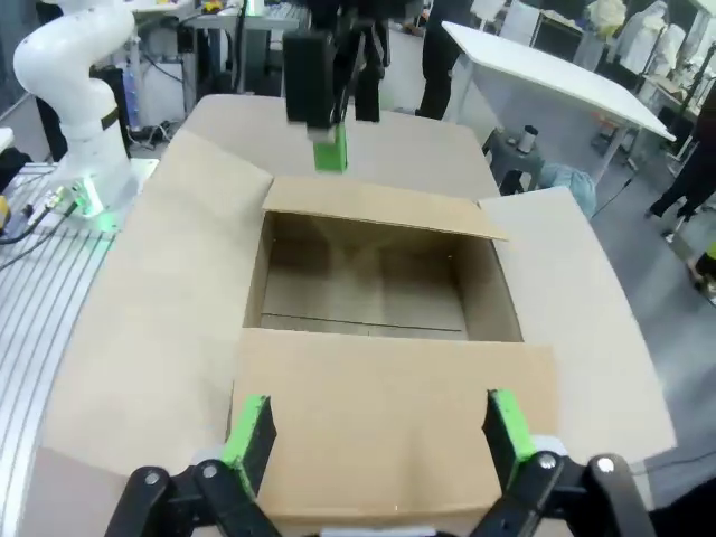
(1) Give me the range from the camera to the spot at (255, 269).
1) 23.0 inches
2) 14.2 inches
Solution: 2) 14.2 inches
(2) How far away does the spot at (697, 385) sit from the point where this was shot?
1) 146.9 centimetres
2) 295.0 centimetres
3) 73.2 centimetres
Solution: 1) 146.9 centimetres
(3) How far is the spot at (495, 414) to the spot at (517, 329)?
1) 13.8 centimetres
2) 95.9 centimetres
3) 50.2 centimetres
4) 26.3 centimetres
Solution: 4) 26.3 centimetres
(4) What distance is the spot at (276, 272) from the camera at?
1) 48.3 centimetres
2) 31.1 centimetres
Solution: 1) 48.3 centimetres
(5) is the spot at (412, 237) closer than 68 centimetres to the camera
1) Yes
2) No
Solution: 1) Yes
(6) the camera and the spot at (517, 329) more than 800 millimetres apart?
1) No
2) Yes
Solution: 1) No
